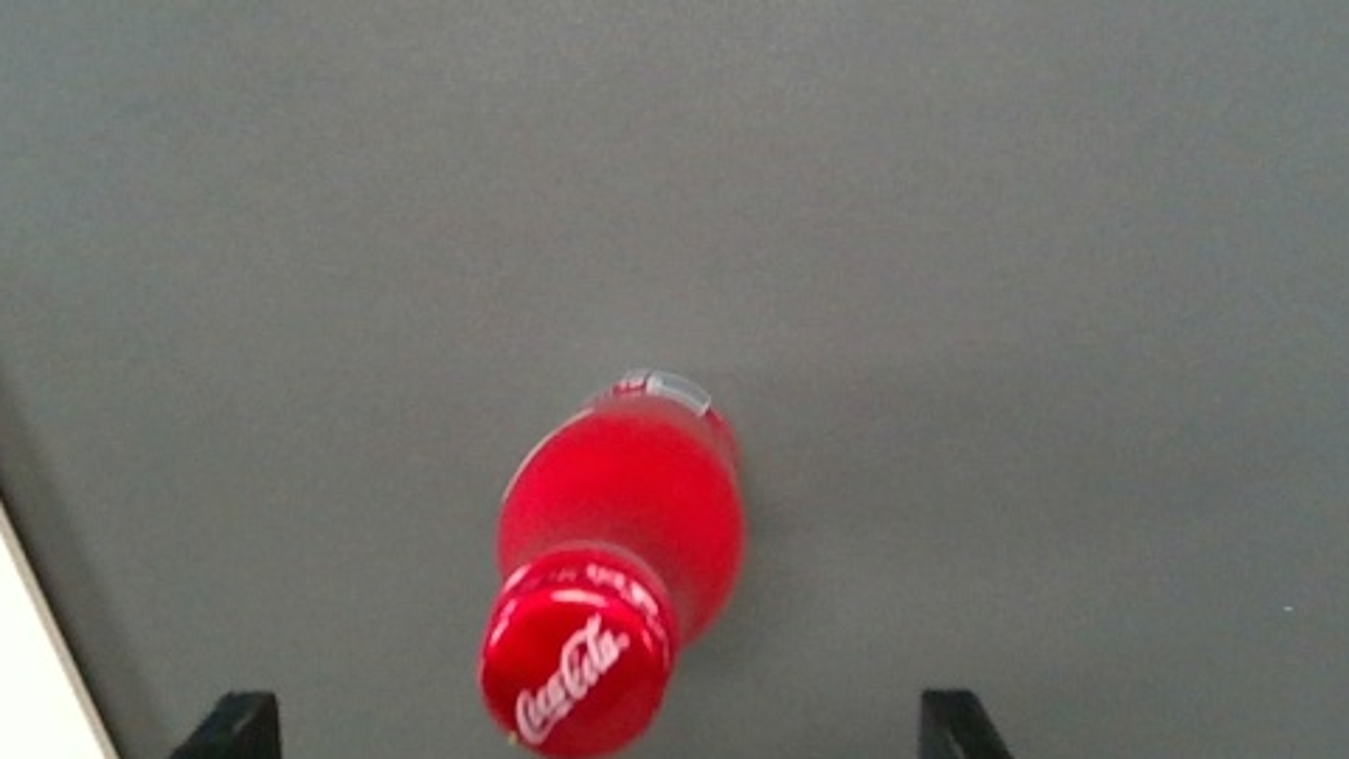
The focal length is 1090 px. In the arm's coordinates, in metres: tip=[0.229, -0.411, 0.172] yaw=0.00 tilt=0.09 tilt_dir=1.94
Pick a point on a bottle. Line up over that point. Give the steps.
Bottle: pixel (622, 513)
Going straight down, the gripper lands at: (588, 710)
Error right in the picture ≈ 0.003 m
Error up in the picture ≈ 0.022 m
Picture right, in the arm's axes = (cos(yaw), sin(yaw)) = (cos(0.00), sin(0.00)) = (1.000, 0.000)
Picture up, in the arm's axes = (-sin(yaw), cos(yaw)) = (0.000, 1.000)
Move = error right × picture right + error up × picture up = 0.003 × (1.000, 0.000) + 0.022 × (0.000, 1.000) = (0.003, 0.022) m
Target = tip + move = (0.229, -0.411) + (0.003, 0.022) = (0.232, -0.389) m
Distance to move = √(0.003² + 0.022²) = 0.022 m
Lined up before the move (within 0.02 m)? 0.022 ≥ 0.02, so no
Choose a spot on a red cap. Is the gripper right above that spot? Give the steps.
Red cap: pixel (577, 647)
Going straight down, the gripper lands at: (588, 710)
Error right in the picture ≈ -0.001 m
Error up in the picture ≈ 0.011 m
Picture right, in the arm's axes = (cos(yaw), sin(yaw)) = (cos(0.00), sin(0.00)) = (1.000, 0.000)
Picture up, in the arm's axes = (-sin(yaw), cos(yaw)) = (0.000, 1.000)
Move = error right × picture right + error up × picture up = -0.001 × (1.000, 0.000) + 0.011 × (0.000, 1.000) = (-0.001, 0.011) m
Target = tip + move = (0.229, -0.411) + (-0.001, 0.011) = (0.228, -0.400) m
Distance to move = √((-0.001)² + 0.011²) = 0.011 m
Lined up (within 0.02 m)? 0.011 < 0.02, so yes
